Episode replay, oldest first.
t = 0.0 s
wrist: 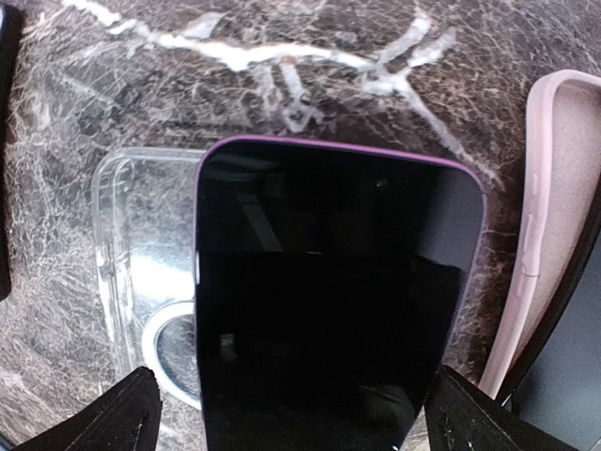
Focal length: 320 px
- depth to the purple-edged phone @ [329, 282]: 86 millimeters.
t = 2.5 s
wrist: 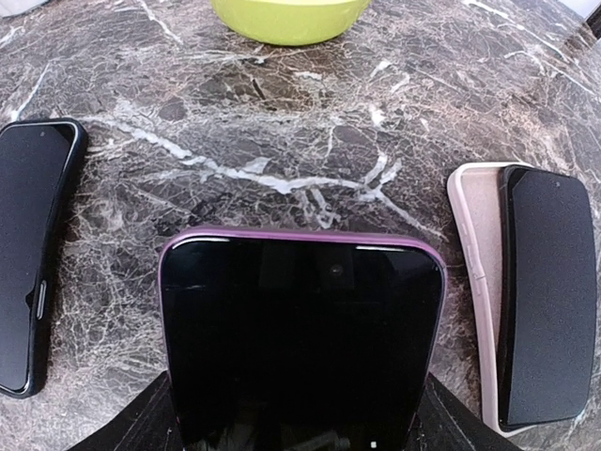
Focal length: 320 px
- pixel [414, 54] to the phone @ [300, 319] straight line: 200 millimeters.
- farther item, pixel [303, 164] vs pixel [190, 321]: Pixel [303, 164].
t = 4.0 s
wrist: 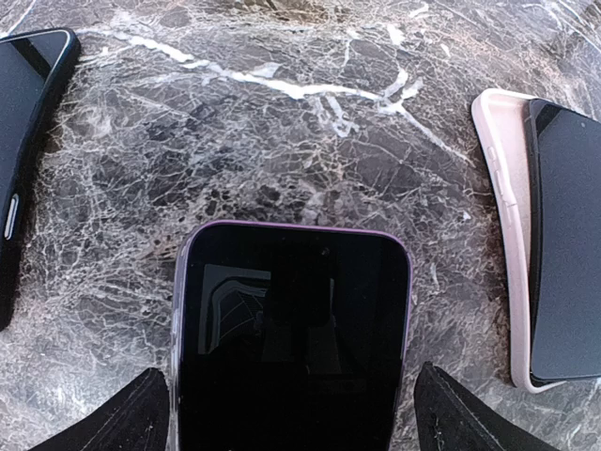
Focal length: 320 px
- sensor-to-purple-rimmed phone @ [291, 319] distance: 93 millimeters.
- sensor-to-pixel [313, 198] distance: 122 millimeters.
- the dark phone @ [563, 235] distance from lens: 117 millimeters.
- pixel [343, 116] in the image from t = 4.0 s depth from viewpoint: 130 millimeters.
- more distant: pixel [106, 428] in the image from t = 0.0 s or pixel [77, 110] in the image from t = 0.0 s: Pixel [77, 110] in the image from t = 0.0 s.
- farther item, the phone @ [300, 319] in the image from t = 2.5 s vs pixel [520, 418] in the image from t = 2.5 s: Pixel [520, 418] in the image from t = 2.5 s.
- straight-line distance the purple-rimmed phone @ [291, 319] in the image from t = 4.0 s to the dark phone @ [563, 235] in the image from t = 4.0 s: 136 millimeters.
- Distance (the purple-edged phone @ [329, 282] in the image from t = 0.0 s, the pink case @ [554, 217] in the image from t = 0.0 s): 75 millimeters.
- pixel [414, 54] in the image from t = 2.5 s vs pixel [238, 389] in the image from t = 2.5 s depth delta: 111 millimeters.
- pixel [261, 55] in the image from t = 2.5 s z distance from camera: 178 millimeters.
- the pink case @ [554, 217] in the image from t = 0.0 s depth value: 77 millimeters.
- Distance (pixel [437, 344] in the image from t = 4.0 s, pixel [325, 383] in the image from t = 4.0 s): 55 millimeters.
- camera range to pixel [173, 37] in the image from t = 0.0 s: 86 millimeters.
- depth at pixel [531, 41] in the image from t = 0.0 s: 71 millimeters.
